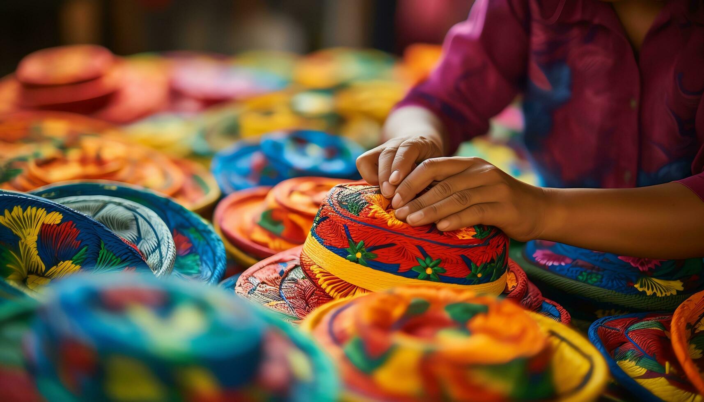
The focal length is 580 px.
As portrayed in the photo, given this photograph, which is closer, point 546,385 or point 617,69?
point 546,385

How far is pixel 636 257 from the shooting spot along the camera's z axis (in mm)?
1006

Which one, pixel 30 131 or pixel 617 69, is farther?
pixel 30 131

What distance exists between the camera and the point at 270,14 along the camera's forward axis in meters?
6.00

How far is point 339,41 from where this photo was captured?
425 cm

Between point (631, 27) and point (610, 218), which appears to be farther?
point (631, 27)

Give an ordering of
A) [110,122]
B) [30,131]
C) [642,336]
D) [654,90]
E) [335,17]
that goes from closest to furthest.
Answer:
[642,336], [654,90], [30,131], [110,122], [335,17]

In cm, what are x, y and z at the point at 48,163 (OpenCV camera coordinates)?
(-69, -9, 132)

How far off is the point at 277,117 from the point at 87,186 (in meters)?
0.89

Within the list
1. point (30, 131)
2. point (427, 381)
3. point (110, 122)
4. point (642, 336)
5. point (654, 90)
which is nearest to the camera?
point (427, 381)

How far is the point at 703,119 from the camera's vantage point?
976mm

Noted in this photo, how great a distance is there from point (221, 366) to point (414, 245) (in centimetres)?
44

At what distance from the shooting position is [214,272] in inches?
38.5

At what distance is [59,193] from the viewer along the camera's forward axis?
3.39ft

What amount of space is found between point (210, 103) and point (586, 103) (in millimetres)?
1384

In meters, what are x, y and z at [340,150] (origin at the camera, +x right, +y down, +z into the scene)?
(-0.03, -0.13, 1.54)

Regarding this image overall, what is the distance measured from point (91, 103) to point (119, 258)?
52.7 inches

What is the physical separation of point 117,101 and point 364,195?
145 cm

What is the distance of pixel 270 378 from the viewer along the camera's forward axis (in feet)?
1.54

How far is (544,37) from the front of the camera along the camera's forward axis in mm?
1186

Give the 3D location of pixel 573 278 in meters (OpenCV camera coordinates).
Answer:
(0.39, 0.14, 1.04)

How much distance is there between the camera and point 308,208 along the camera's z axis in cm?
112

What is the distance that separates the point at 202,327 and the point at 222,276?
1.77ft
